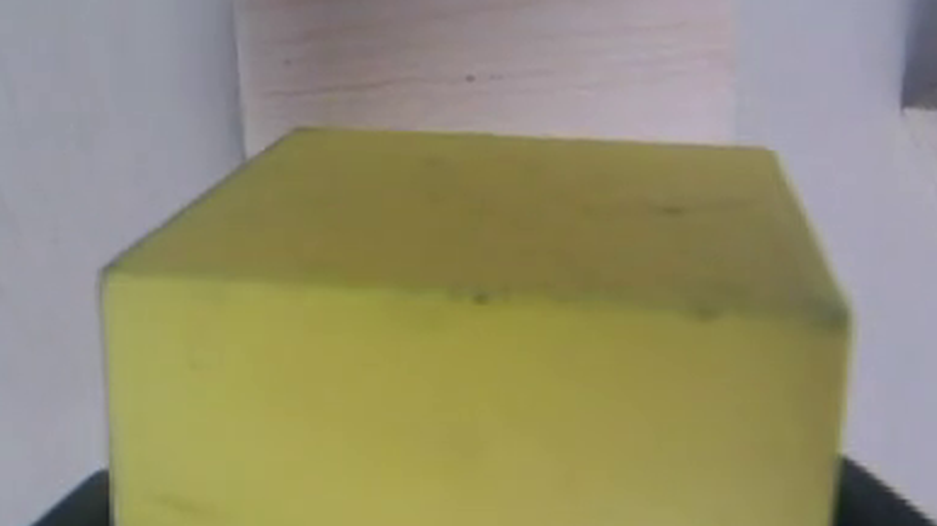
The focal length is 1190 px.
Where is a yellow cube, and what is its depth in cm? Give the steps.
Position in the image: (476, 410)
Edge pixels: (115, 489), (833, 489)
Size in pixels = 833 - 115 = 718 px
Physical size ~ 5.8 cm
Distance = focal length * physical size / size in pixels = 1190 * 5.8 / 718 = 9.6 cm
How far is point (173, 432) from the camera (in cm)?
9.9
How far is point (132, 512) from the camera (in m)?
0.10
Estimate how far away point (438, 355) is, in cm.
9.4
